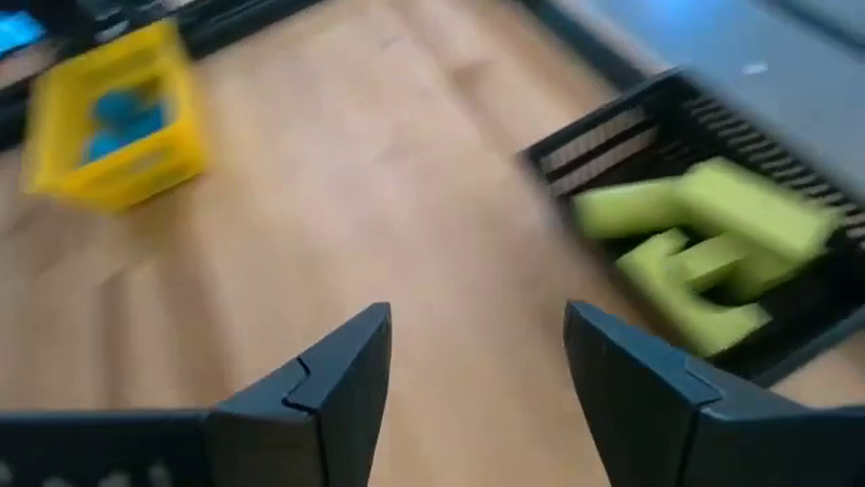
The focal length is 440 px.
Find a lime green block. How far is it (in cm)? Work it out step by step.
Pixel: (623, 210)
Edges: (624, 184), (632, 235)
Apparent size = √((632 − 624)² + (235 − 184)²) = 52 px
True size ≈ 3.0 cm
Distance = focal length × true size ÷ apparent size = 440 × 3.0 ÷ 52 = 25.4 cm
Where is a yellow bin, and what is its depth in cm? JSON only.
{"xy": [139, 62], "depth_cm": 41.0}
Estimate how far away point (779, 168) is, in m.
0.224
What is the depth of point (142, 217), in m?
0.353
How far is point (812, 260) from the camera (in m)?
0.217
